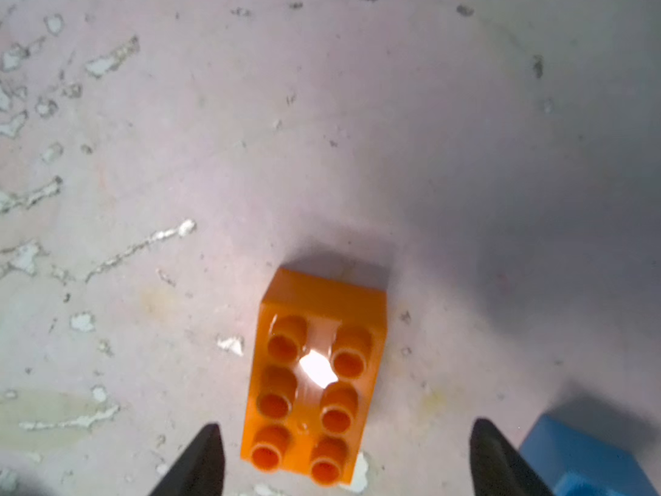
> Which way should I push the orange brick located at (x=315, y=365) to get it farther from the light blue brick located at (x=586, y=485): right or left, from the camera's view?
Left.
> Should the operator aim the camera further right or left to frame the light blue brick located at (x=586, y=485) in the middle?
Right.
